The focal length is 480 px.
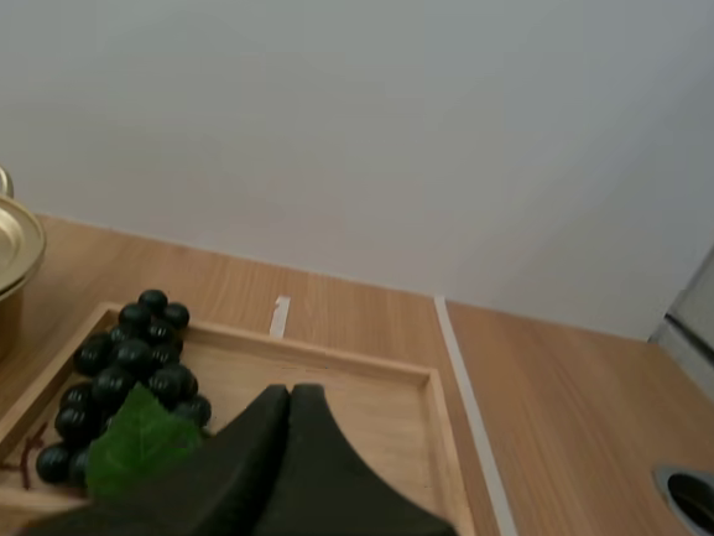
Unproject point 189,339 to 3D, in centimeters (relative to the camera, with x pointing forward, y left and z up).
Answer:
(35.5, 12.5, -5.4)

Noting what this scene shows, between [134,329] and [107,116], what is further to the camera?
[107,116]

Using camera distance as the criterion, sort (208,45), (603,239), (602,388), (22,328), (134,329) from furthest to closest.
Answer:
(603,239) > (602,388) > (208,45) > (22,328) > (134,329)

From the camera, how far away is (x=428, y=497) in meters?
0.29

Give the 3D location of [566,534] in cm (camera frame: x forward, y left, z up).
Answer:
(30.3, -13.3, -17.0)

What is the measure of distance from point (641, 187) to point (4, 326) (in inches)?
21.40

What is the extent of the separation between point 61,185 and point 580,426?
1.723 feet

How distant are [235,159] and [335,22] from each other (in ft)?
0.49

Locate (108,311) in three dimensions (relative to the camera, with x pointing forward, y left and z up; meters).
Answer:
(0.345, 0.182, -0.032)

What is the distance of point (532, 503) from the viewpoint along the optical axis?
0.32 m

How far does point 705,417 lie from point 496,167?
0.31 meters

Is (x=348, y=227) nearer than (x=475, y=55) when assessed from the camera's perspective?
No

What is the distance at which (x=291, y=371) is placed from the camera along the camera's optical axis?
35.7 cm

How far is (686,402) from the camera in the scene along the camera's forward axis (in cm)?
46.7

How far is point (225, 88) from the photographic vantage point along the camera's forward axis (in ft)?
1.38

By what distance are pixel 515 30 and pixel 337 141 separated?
6.95 inches

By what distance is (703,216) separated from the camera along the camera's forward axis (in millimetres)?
489

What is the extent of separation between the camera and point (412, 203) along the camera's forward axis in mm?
477

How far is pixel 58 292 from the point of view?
15.06 inches

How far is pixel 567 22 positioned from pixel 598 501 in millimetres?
373

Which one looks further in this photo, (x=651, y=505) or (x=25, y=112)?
(x=25, y=112)

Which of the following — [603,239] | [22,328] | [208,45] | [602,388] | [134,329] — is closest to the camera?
[134,329]

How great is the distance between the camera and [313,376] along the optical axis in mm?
358
